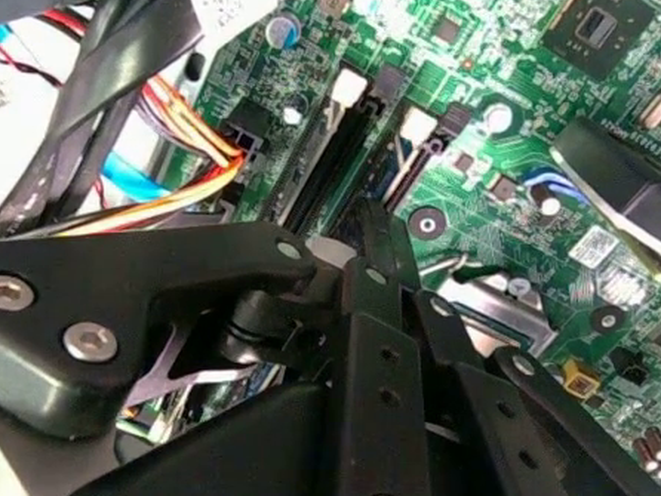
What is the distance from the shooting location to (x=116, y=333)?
0.077 metres

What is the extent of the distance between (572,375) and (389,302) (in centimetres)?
12.3

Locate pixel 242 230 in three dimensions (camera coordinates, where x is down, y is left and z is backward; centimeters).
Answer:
(-0.3, 1.8, -11.8)

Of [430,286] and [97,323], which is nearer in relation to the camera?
[97,323]

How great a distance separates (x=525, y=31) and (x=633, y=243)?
0.070 meters

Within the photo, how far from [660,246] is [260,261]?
0.076 m

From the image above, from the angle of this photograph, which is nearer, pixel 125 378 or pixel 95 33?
pixel 125 378

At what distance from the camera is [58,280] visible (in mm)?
81

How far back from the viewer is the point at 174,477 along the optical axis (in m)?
0.065

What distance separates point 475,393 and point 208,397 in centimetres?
14.0

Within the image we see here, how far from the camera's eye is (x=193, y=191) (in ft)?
0.477

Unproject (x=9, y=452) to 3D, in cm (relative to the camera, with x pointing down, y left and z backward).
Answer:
(2.4, 3.8, -6.7)

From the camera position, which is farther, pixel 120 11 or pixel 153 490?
pixel 120 11

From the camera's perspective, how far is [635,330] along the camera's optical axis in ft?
0.676

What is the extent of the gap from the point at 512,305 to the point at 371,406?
0.422ft

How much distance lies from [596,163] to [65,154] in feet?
0.368

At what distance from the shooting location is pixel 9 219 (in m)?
0.135

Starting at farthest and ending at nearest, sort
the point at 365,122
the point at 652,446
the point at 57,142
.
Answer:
the point at 652,446
the point at 365,122
the point at 57,142

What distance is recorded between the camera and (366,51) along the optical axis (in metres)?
0.164

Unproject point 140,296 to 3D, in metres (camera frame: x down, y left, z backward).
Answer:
(0.007, 0.028, -0.086)

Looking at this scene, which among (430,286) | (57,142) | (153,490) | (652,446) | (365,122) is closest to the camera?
(153,490)

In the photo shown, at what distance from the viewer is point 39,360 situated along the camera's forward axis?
0.222ft

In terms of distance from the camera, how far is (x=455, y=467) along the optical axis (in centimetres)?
8.8
